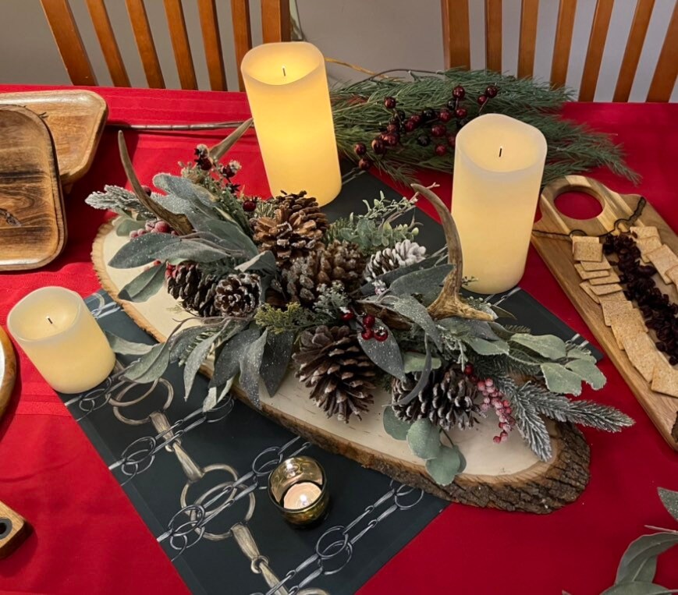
- In this image, is the large white pillar candle at (497, 198) narrower than 0.05 m? Answer yes or no.
- no
- The small pine cone at (335, 371): how wide? Tell me briefly.
- Looks like 0.07 m.
- Which is of larger size, the holiday centerpiece arrangement or the small pine cone at (335, 371)? Tell me briefly.
- The holiday centerpiece arrangement, I'd say.
